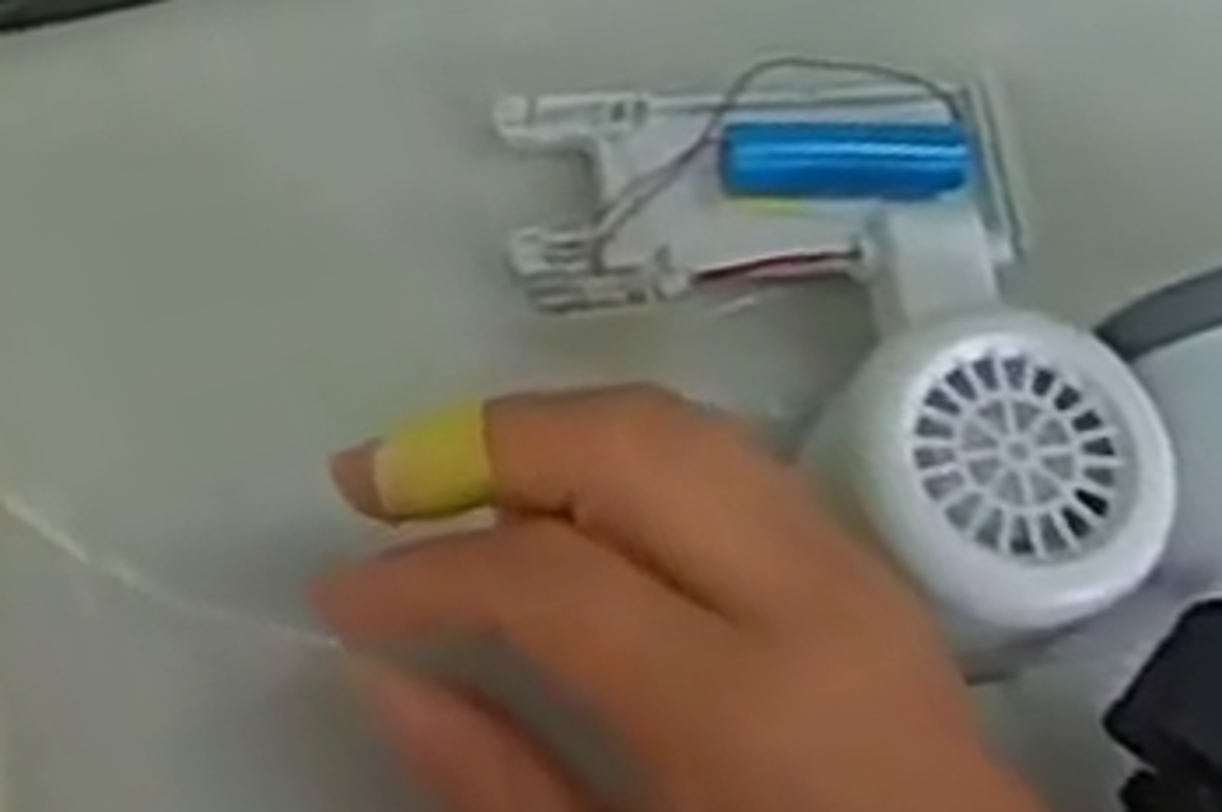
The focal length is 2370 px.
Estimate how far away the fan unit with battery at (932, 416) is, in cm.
45.1
